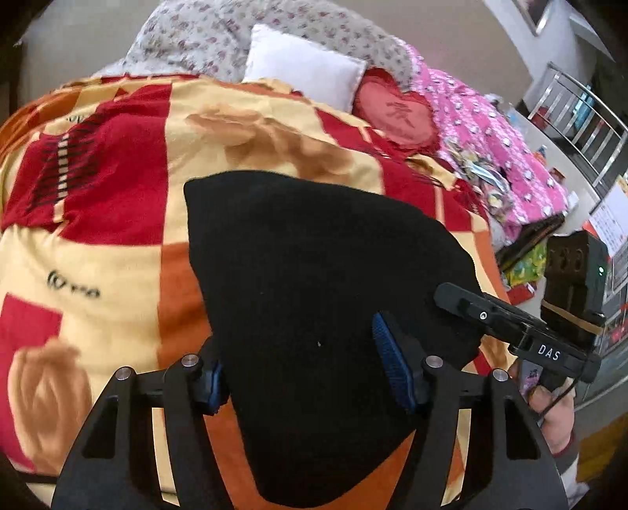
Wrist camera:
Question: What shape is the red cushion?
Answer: The red cushion is heart-shaped.

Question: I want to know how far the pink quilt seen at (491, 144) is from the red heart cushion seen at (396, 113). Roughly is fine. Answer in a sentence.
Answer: The pink quilt seen at (491, 144) and the red heart cushion seen at (396, 113) are 0.53 meters apart.

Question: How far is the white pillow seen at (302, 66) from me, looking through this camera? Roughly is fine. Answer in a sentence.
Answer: Seen from the camera, the white pillow seen at (302, 66) lies at a depth of 0.55 meters.

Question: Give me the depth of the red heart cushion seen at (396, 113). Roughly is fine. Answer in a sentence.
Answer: The z-distance from the camera to the red heart cushion seen at (396, 113) is 0.73 meters.

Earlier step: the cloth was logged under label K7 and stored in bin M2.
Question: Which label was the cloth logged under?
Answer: The cloth was logged under label K7.

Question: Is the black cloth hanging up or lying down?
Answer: Lying down

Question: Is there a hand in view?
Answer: Yes, part of a hand is visible at the right.

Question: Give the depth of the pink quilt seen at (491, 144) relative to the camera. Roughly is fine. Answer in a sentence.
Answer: As far as I can tell, the pink quilt seen at (491, 144) is 0.80 meters from the camera.

